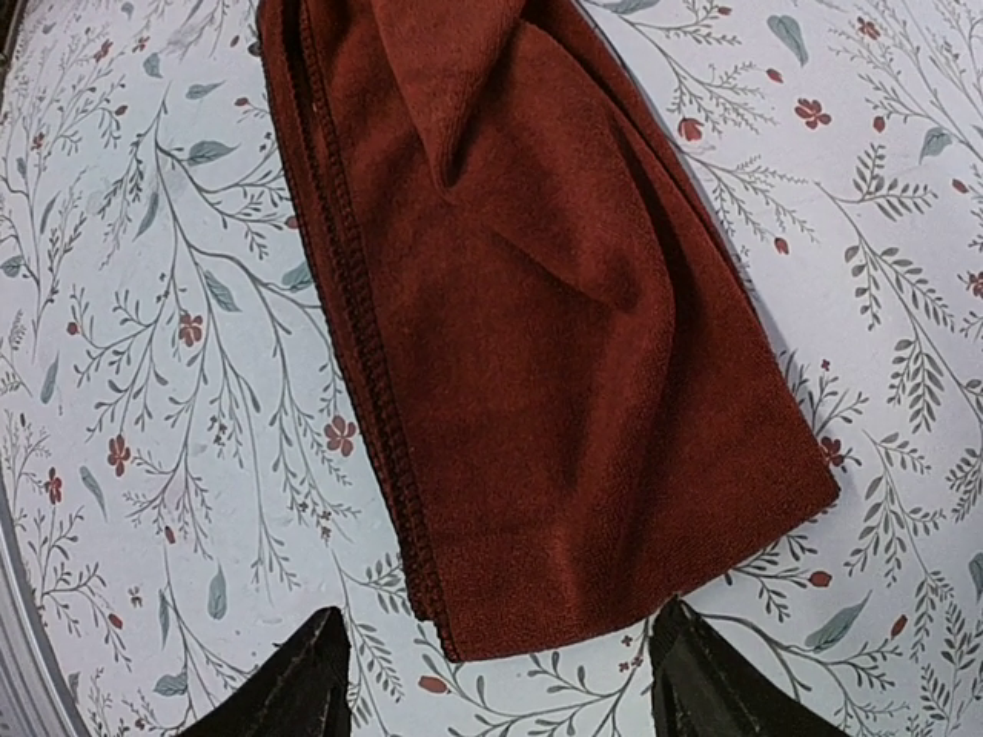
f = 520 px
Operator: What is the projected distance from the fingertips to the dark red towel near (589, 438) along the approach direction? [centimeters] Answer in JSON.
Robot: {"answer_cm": 7.4}
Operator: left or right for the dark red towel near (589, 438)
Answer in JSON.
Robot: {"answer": "right"}
